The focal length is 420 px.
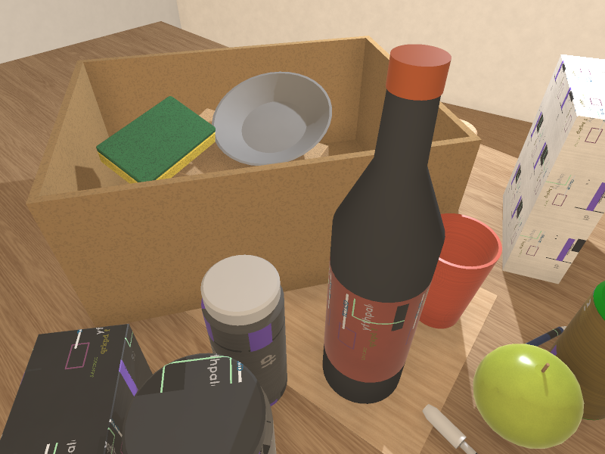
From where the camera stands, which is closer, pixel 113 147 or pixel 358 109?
pixel 113 147

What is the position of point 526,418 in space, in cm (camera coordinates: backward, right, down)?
(-31.9, 16.9, 14.5)

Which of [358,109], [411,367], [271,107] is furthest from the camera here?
[358,109]

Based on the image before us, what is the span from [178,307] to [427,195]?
0.31 m

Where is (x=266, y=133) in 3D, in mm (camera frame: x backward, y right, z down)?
(-517, -44, -115)

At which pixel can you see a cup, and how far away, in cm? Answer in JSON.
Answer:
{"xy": [456, 279], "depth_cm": 37.9}

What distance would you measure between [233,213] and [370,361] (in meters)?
0.17

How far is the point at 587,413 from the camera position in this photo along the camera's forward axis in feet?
1.20

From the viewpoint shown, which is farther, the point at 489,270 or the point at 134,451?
the point at 489,270

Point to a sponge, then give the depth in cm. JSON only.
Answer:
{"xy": [157, 143], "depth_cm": 45.4}

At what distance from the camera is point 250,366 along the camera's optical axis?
322 mm

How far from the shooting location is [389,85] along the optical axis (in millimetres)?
217

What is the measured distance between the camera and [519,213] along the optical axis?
19.22 inches

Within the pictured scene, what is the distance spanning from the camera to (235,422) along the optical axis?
23.6 cm

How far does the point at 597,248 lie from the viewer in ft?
1.76

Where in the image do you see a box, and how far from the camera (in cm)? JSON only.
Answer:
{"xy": [558, 175], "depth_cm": 40.9}

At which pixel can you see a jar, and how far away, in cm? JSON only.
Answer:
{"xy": [248, 318], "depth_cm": 28.6}

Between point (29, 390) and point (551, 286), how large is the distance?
0.52 metres

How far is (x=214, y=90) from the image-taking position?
0.61m

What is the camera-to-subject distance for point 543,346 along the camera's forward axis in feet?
1.42

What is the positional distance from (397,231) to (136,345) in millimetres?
240
